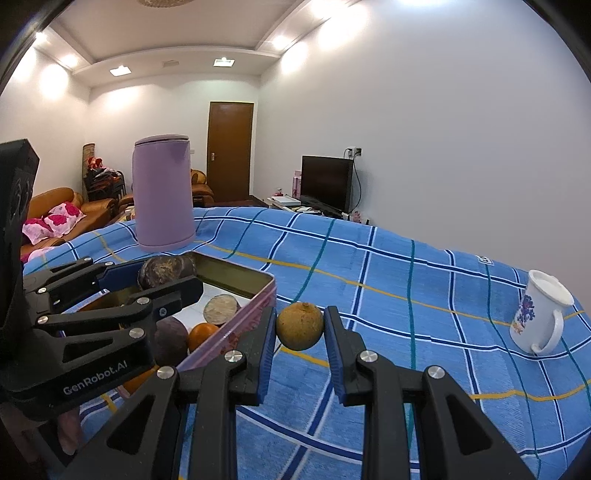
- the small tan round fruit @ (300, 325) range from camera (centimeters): 10.7
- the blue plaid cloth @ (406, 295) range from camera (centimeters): 30.6
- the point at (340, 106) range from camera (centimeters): 177.0
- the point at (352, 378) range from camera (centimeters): 6.9
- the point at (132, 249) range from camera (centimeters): 38.4
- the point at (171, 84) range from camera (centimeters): 284.3
